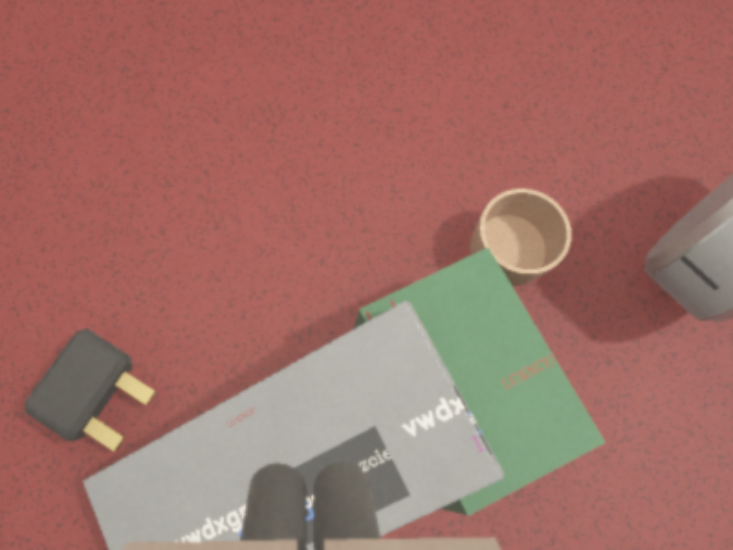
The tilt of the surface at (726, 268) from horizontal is 65°.
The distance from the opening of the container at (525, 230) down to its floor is 2.2 cm.
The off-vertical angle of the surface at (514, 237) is 90°.
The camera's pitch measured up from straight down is 18°.
